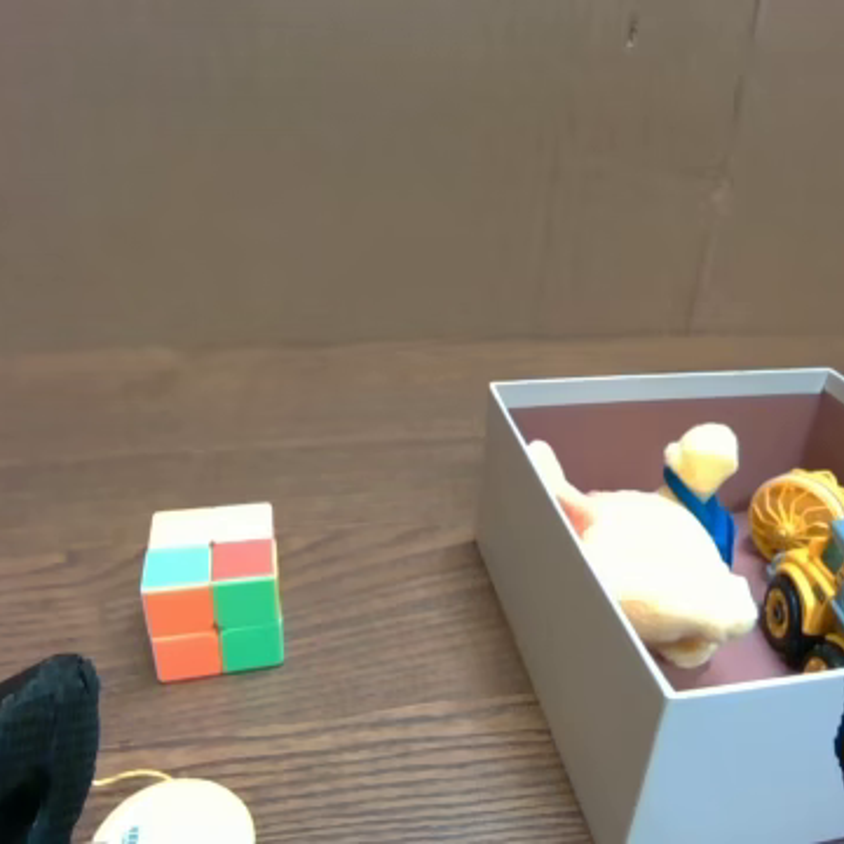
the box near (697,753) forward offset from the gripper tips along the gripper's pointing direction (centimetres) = 8
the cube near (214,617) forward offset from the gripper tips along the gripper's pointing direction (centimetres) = 16
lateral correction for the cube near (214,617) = left
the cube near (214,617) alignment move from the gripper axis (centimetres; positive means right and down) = -10, 12
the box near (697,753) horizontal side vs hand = right
